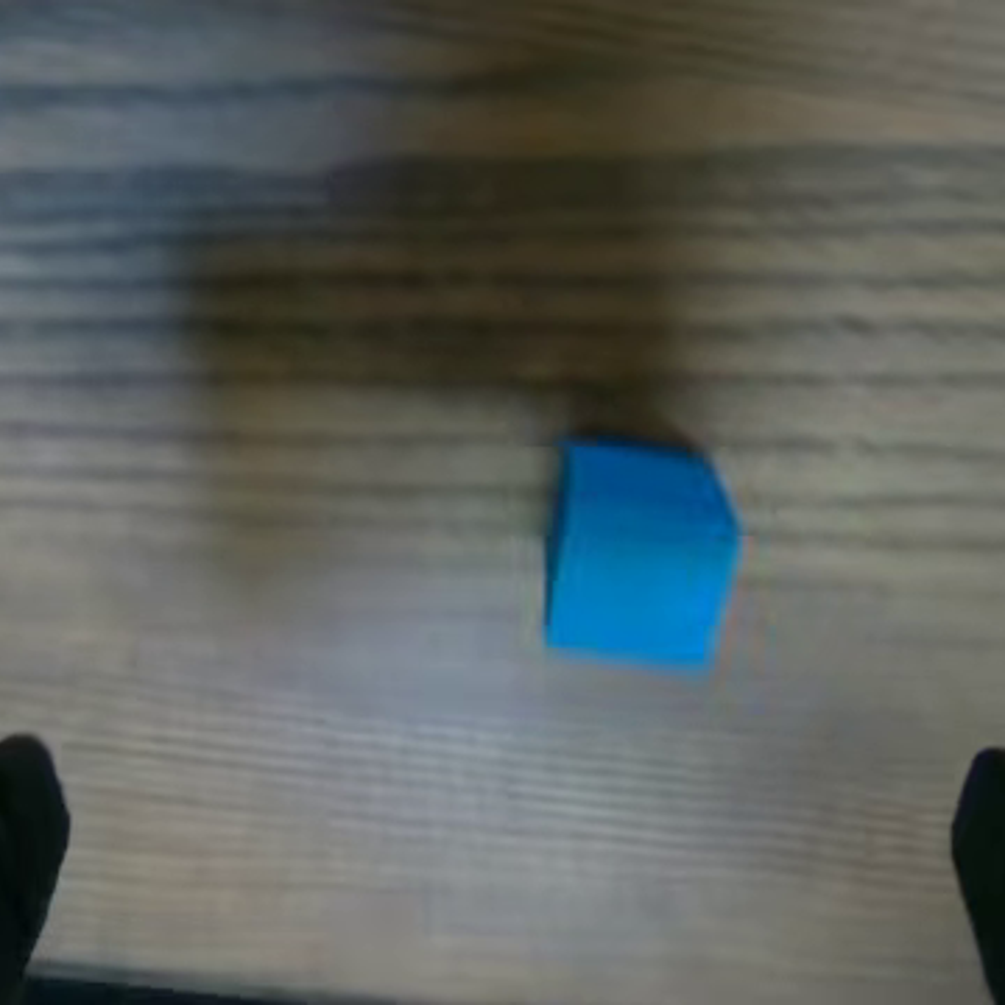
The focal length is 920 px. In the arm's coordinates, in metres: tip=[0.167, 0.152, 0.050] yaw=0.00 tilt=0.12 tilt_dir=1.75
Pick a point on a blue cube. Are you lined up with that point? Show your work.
Blue cube: pixel (640, 554)
Going straight down, the gripper lands at: (520, 538)
Offset right in the image ≈ 0.019 m
Offset up in the image ≈ 0.010 m
Image right, in the arm's axes = (cos(yaw), sin(yaw)) = (cos(0.00), sin(0.00)) = (1.000, 0.000)
Image up, in the arm's axes = (-sin(yaw), cos(yaw)) = (0.000, 1.000)
Move = offset right × image right + offset up × image up = 0.019 × (1.000, 0.000) + 0.010 × (0.000, 1.000) = (0.019, 0.010) m
Goal = tip + move = (0.167, 0.152) + (0.019, 0.010) = (0.186, 0.162) m
Distance to move = √(0.019² + 0.010²) = 0.021 m
Lined up (within 0.02 m)? 0.021 ≥ 0.02, so no
